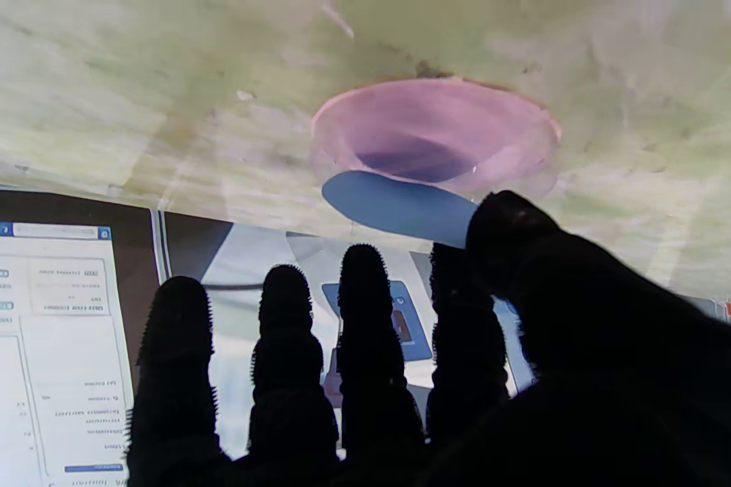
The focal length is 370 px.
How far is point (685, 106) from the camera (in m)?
0.098
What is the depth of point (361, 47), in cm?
8.9
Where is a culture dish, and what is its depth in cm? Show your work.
Position in the image: (436, 132)
Edges: (312, 120), (555, 145)
Apparent size = √((555 - 312)² + (145 - 120)²) = 244 px
Real size ≈ 8.5 cm
Distance from the camera = focal length × real size / apparent size = 370 × 8.5 / 244 = 12.9 cm
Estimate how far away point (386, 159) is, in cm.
15.4
